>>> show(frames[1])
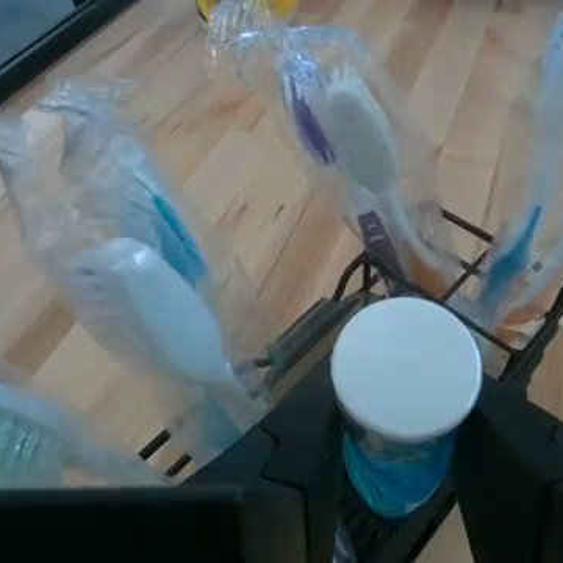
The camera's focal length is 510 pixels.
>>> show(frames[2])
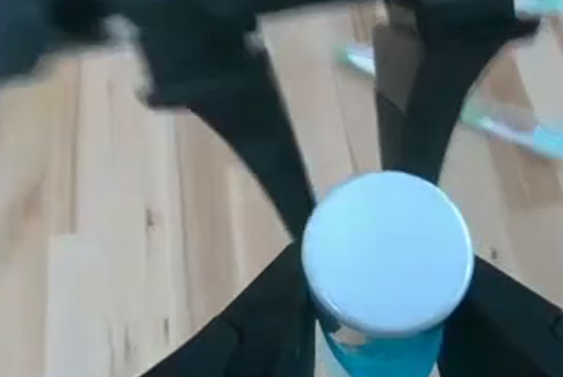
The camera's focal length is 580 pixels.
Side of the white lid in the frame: right.
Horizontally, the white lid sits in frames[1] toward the right.
